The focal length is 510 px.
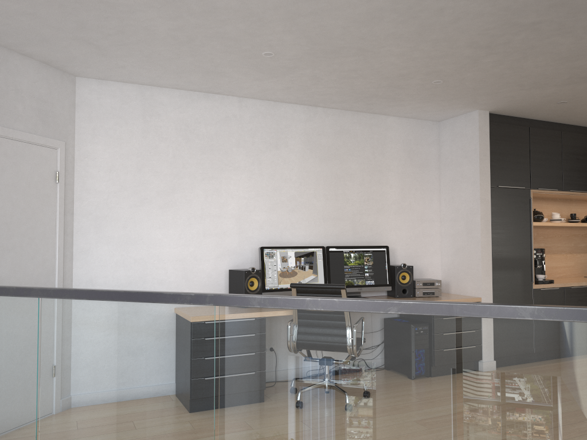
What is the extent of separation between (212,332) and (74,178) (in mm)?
2556

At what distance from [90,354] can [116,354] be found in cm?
16

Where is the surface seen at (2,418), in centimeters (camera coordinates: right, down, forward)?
(-151, 103, 263)

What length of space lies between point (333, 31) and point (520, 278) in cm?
358

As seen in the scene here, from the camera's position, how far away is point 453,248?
5.60 meters

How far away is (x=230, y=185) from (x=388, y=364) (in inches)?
120

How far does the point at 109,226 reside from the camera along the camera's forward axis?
14.0 ft

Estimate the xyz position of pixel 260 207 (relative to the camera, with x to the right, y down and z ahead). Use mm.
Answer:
(-315, -123, 4863)

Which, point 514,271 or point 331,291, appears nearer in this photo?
point 331,291

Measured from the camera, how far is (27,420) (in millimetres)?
2574

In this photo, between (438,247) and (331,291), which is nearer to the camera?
(331,291)

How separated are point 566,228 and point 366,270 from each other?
325 cm

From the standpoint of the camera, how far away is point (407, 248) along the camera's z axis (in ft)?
18.3

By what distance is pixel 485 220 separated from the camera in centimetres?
528

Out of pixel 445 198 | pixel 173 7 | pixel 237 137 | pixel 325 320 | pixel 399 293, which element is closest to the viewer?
pixel 325 320

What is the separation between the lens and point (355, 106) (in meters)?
5.15

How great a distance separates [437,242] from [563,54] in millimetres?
2524

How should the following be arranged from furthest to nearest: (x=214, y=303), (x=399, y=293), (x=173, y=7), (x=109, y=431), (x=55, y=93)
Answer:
(x=399, y=293)
(x=55, y=93)
(x=173, y=7)
(x=109, y=431)
(x=214, y=303)

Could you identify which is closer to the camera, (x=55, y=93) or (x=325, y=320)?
(x=325, y=320)

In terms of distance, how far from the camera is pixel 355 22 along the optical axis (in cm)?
318

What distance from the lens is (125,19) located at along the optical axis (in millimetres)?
3133

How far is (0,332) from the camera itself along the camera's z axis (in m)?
2.66

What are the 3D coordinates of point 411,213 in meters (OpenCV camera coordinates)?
(1.30, -0.07, 5.62)
